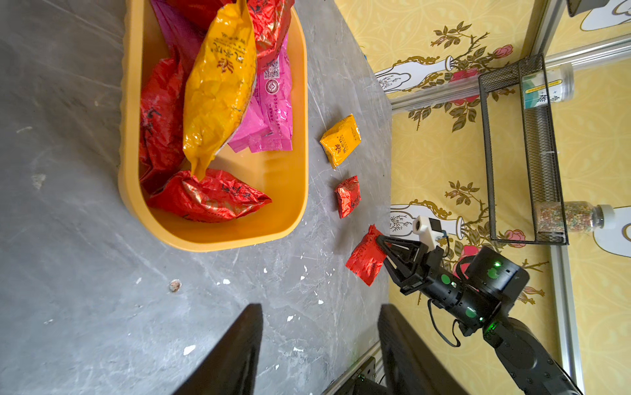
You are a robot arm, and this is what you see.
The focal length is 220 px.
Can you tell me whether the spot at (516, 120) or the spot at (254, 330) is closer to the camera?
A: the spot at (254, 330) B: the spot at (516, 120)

A

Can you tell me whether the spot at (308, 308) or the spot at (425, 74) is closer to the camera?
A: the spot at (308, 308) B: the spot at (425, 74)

A

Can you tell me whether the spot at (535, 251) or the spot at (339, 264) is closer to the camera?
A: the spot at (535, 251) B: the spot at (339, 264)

B

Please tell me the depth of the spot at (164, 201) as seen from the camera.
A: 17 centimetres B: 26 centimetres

A

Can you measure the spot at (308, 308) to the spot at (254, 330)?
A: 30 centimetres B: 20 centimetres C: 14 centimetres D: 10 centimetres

A

